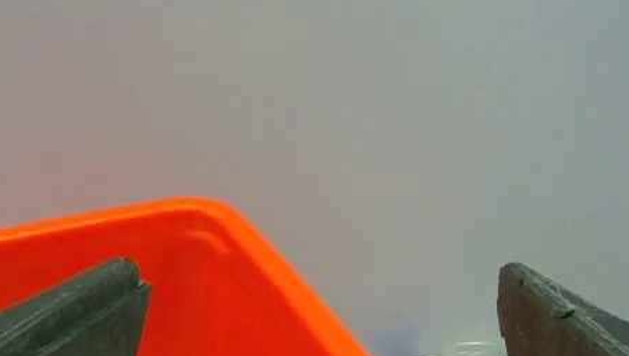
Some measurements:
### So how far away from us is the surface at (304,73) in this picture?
60.3 cm.

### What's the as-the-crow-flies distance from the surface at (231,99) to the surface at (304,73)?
7.6 cm.

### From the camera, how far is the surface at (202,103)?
58.3 cm.

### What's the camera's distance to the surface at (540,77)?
69.7 cm.

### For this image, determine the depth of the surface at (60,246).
43.0 cm.

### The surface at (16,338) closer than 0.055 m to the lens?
No.

